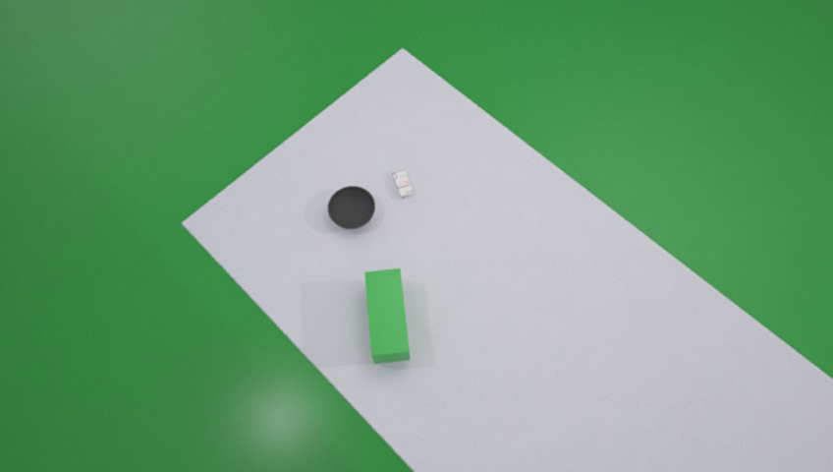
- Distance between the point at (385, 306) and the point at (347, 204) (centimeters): 25.3
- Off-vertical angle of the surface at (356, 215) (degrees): 89
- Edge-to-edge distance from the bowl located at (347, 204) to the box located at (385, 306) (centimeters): 10.6
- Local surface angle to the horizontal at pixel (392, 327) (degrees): 0
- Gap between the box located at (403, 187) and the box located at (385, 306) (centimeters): 17.1
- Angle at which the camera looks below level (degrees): 66
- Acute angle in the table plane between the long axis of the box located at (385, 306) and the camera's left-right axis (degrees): 83
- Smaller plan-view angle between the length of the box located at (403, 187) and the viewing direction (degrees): 18
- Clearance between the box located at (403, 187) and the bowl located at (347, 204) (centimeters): 5.5
